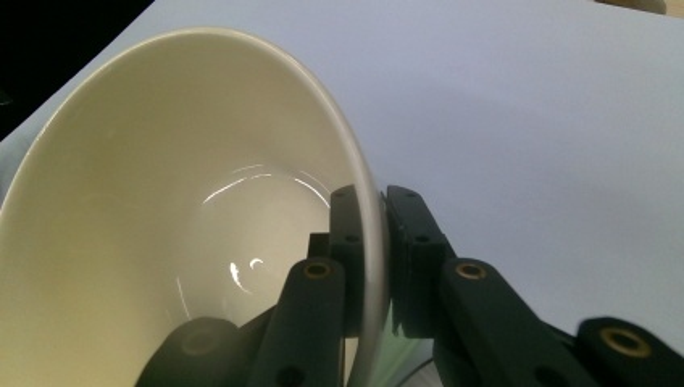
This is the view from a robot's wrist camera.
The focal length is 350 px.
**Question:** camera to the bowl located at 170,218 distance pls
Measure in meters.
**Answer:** 0.151 meters

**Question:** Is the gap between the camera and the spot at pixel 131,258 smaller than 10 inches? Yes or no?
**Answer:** yes

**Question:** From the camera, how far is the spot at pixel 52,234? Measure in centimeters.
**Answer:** 13.1 centimeters

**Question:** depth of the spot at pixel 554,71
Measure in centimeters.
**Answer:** 24.1 centimeters

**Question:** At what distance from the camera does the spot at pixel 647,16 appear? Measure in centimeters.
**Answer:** 23.6 centimeters

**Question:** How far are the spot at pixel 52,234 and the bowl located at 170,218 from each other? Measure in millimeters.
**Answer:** 40 millimeters

